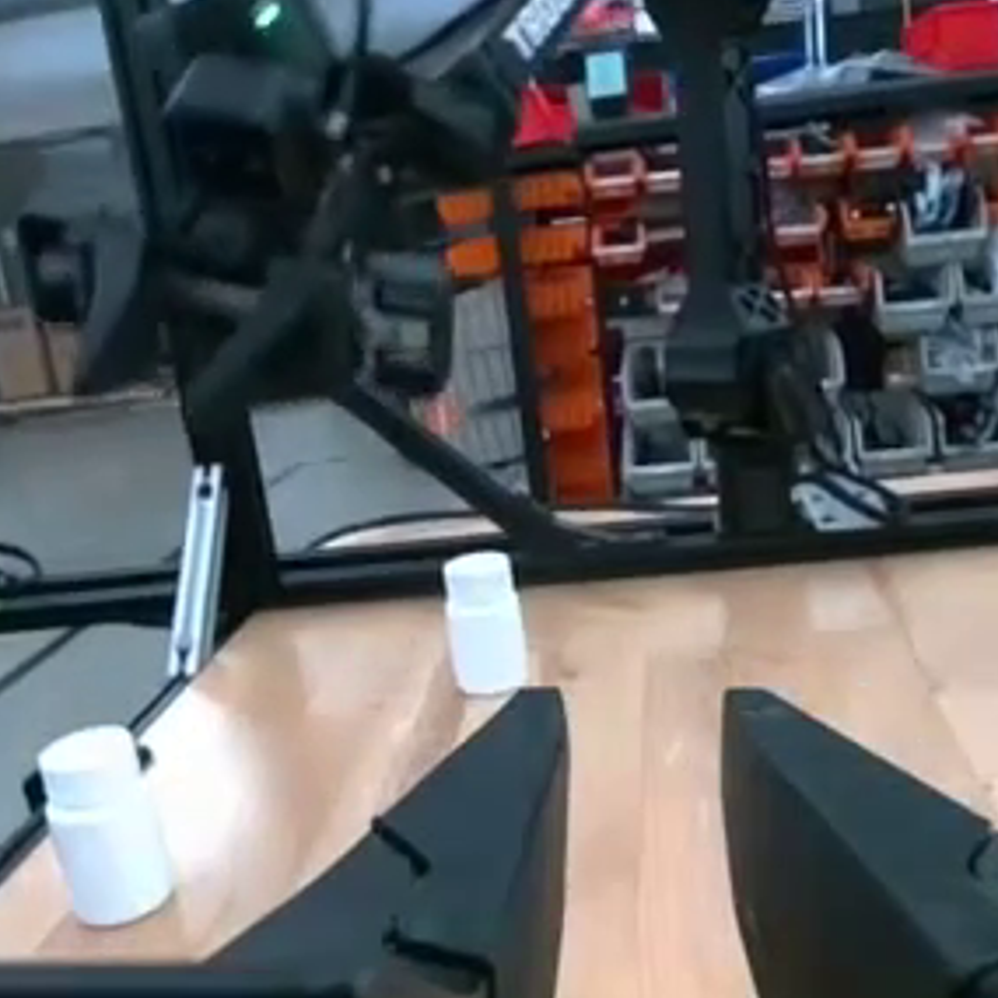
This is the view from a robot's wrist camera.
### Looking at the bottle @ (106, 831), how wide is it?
I'd say 1.6 in.

